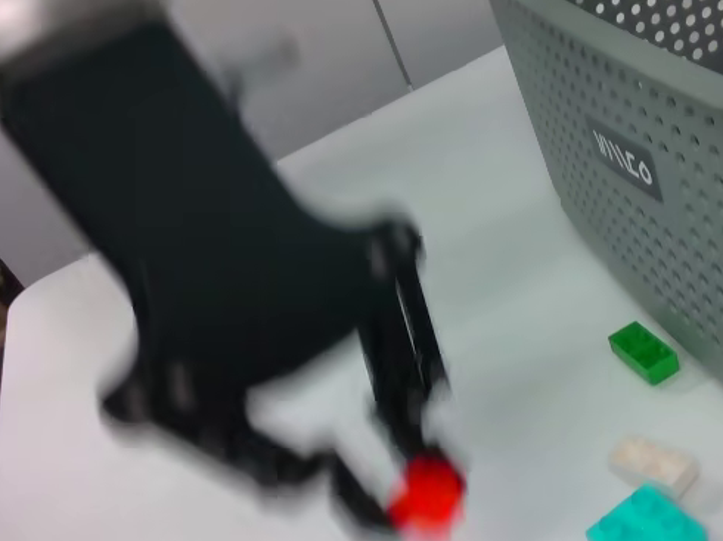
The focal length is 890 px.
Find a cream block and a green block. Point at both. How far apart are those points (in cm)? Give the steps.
Cream block: pixel (654, 465), depth ≈ 34.9 cm
Green block: pixel (644, 353), depth ≈ 38.7 cm
Difference across the image ≈ 4.3 cm
Depth difference = 38.7 - 34.9 = 3.8 cm
Straight-line distance = √(difference across the image² + depth difference²) = √(4.3² + 3.8²) = 5.7 cm
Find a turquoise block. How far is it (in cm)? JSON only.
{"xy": [647, 534], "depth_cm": 32.3}
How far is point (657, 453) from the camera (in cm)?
35.3
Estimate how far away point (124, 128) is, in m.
0.20
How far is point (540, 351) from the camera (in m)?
0.43
